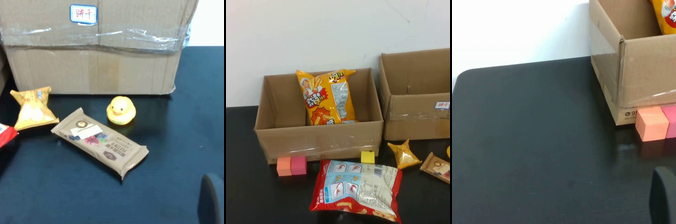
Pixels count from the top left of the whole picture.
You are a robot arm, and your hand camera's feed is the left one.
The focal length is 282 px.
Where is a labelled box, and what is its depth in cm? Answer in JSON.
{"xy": [95, 51], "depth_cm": 44.6}
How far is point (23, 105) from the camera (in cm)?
44.9
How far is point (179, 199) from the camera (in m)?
0.360
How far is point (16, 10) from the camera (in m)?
0.396
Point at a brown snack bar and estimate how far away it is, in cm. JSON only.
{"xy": [100, 142], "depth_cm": 40.4}
